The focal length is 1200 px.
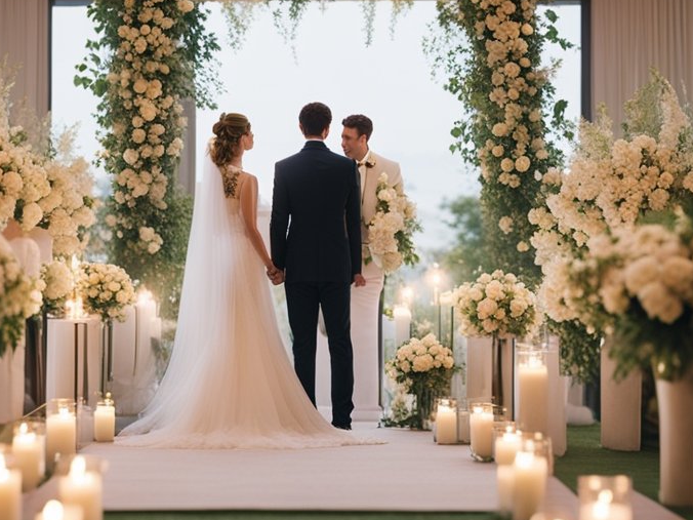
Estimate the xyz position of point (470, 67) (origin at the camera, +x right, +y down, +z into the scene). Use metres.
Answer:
(0.88, -1.38, 8.61)

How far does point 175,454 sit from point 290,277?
1482 millimetres

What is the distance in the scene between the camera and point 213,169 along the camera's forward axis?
6831mm

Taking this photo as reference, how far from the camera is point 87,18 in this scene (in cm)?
935

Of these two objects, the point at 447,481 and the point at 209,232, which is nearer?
the point at 447,481

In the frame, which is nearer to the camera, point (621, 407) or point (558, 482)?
point (558, 482)

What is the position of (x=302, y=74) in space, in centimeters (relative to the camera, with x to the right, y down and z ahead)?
(-35, -148, 956)

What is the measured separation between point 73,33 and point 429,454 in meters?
5.33

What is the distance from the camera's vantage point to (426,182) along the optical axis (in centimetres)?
943

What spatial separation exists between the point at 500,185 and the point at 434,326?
113 centimetres

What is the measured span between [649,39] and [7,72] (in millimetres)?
5010

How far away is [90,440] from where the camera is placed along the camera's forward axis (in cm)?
621

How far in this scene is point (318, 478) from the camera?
5.09m

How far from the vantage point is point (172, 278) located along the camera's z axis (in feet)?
27.7

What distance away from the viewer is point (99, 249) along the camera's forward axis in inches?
347

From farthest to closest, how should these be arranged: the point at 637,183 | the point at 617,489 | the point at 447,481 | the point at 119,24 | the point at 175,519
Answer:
the point at 119,24, the point at 637,183, the point at 447,481, the point at 175,519, the point at 617,489

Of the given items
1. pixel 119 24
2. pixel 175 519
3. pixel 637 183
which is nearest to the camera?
pixel 175 519

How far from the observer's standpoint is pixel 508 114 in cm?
839

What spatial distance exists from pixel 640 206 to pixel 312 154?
1.86 meters

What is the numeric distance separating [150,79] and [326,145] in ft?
6.60

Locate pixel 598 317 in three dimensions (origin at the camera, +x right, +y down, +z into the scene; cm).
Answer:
(93, 21, 448)

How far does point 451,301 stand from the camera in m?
6.84

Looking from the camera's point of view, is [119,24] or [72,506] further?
[119,24]
